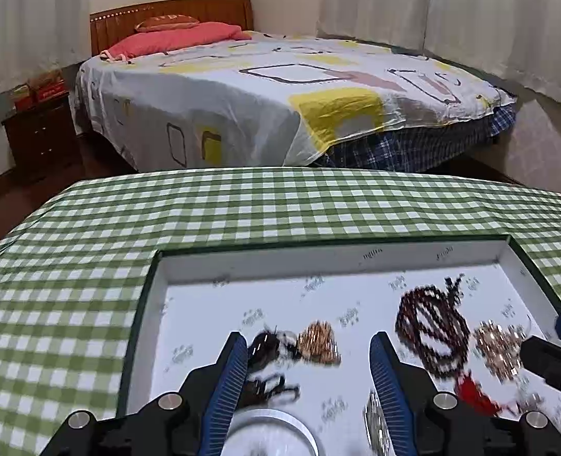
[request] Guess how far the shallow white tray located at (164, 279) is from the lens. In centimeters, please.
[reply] 25.0 cm
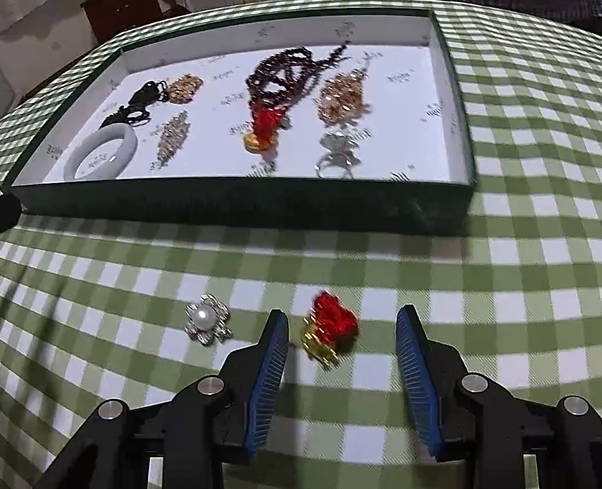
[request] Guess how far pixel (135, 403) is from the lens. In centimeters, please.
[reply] 13.2 cm
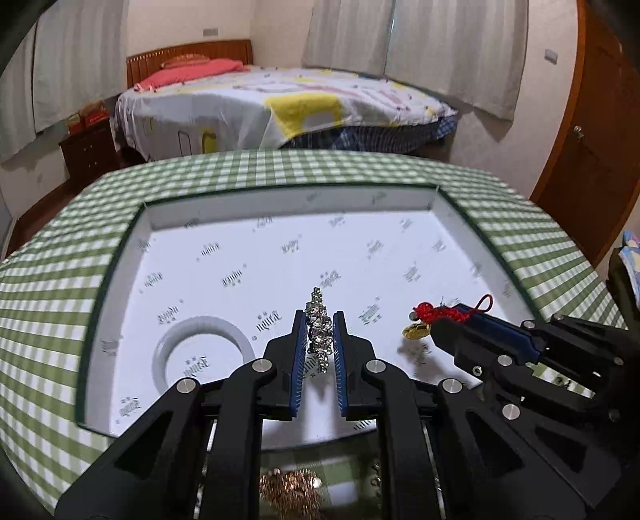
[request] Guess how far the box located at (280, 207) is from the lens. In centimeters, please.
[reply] 23.9 cm
